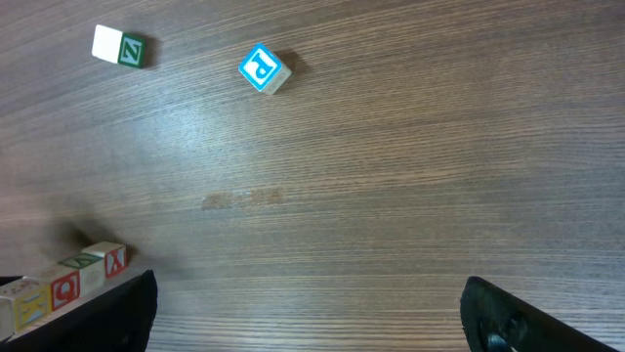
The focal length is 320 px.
I need the width of the blue-framed cube located at x=264, y=68. 1.4 inches
Between the blue-framed cube located at x=264, y=68 and the wooden letter cube located at x=109, y=250, which is further from where the shot was taken? the wooden letter cube
